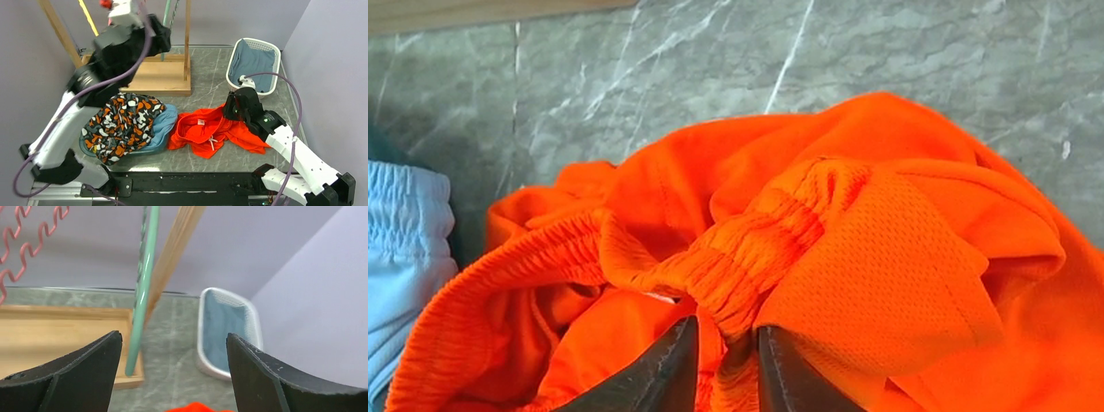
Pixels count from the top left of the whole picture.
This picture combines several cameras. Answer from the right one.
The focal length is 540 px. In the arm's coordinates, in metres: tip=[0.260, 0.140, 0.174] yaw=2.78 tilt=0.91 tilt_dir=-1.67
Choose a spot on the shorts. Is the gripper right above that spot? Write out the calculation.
Shorts: pixel (886, 267)
Where the gripper would land: (737, 326)
Error right in the image ≈ 0.040 m
Error up in the image ≈ 0.017 m
Image right, in the arm's axes = (cos(yaw), sin(yaw)) = (cos(2.78), sin(2.78)) = (-0.935, 0.354)
Image up, in the arm's axes = (-sin(yaw), cos(yaw)) = (-0.354, -0.935)
Move = error right × image right + error up × image up = 0.040 × (-0.935, 0.354) + 0.017 × (-0.354, -0.935) = (-0.043, -0.002) m
New position = tip + move = (0.260, 0.140) + (-0.043, -0.002) = (0.217, 0.138) m
Length of the move = √((-0.043)² + (-0.002)²) = 0.043 m
Lined up (within 0.02 m)? 0.043 ≥ 0.02, so no
